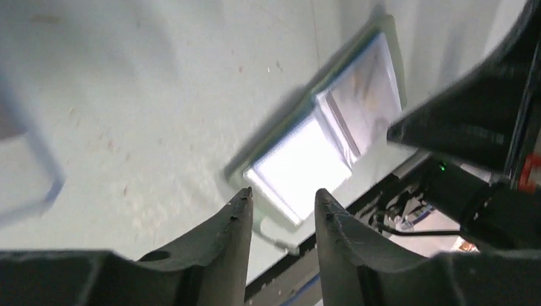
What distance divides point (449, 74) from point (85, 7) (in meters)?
0.326

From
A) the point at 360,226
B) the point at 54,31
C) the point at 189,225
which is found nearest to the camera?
the point at 360,226

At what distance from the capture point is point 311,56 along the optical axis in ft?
0.648

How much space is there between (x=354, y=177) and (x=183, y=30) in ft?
0.709

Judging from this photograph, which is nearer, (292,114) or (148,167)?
(148,167)

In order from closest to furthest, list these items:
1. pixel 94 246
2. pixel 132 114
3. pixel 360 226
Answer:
pixel 360 226 < pixel 132 114 < pixel 94 246

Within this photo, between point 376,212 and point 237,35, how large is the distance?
0.927 ft

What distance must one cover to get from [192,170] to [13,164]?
8.0cm

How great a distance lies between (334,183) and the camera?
276 millimetres

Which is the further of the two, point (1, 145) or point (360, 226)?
point (1, 145)

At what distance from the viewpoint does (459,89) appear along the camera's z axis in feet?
0.614

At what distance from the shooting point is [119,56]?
135mm

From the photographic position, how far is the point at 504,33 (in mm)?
359

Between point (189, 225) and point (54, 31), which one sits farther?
point (189, 225)

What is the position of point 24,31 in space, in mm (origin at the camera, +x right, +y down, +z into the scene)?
(-85, -42, 114)

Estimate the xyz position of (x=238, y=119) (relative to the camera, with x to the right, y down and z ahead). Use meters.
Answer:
(-0.019, -0.020, 0.187)

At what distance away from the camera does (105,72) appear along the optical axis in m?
0.135

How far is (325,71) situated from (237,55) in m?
0.071

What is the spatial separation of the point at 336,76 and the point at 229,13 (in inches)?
3.57

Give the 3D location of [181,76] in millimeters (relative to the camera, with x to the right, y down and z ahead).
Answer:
(-42, -36, 155)

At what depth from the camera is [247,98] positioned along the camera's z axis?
18.4 centimetres

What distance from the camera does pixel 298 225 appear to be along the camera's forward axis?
0.283 meters

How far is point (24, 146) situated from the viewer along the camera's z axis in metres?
0.131
